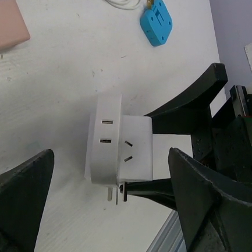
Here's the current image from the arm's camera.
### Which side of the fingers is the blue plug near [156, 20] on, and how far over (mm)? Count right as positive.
+60

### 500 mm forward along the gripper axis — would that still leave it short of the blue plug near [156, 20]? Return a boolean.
false

